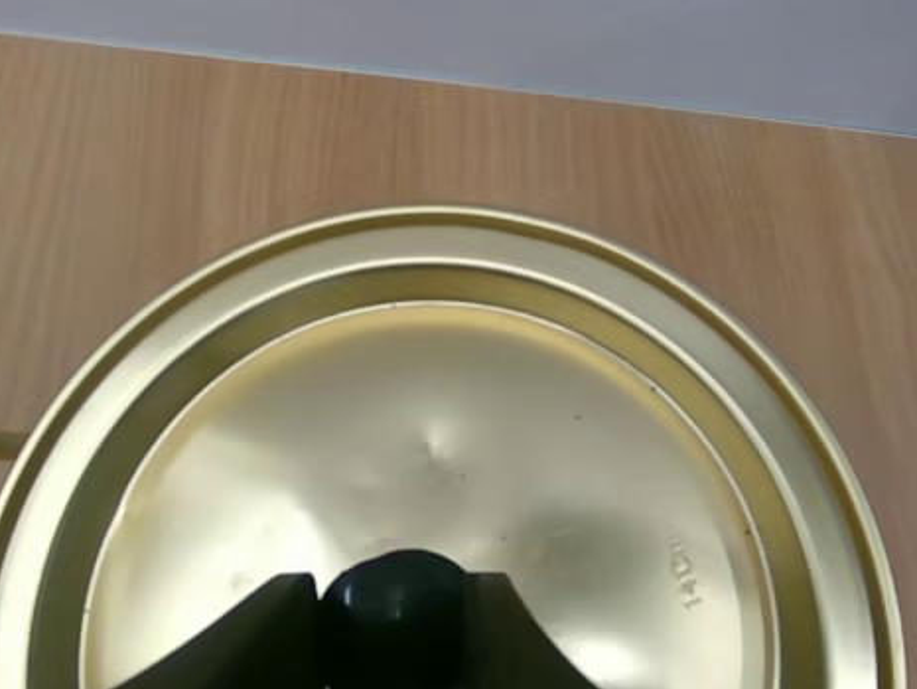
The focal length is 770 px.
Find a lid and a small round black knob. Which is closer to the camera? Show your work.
Lid: pixel (484, 389), depth ≈ 15.1 cm
Small round black knob: pixel (391, 612), depth ≈ 11.8 cm
Depths: 11.8 < 15.1
Closer to the camera: small round black knob
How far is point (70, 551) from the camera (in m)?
0.139
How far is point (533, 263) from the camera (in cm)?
14.9
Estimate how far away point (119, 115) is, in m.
0.290
